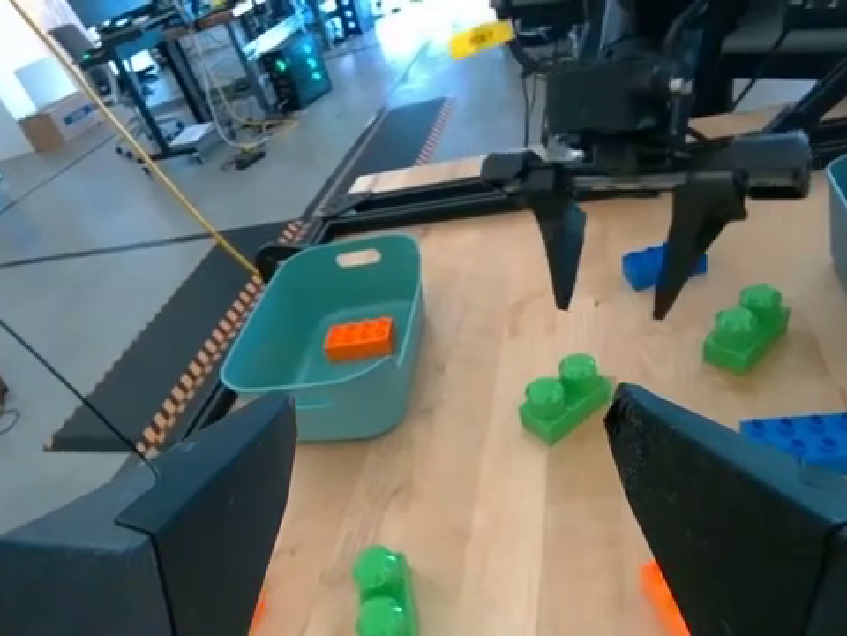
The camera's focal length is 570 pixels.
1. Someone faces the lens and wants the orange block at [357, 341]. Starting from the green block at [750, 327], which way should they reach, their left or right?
right
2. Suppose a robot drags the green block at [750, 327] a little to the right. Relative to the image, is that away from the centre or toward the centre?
away from the centre
